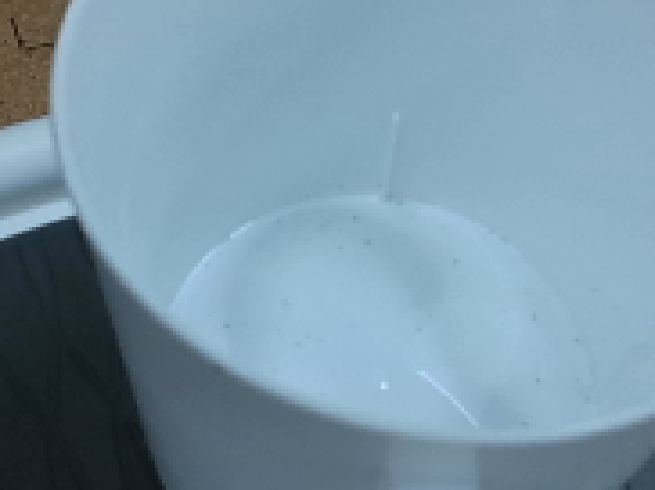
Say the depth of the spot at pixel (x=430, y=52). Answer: around 14.3 cm
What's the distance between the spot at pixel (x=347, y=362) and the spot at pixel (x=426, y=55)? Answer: around 4.5 cm
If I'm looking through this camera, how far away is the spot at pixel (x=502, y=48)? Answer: around 13.8 cm
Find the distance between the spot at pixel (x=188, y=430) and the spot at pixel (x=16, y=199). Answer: around 8.6 cm
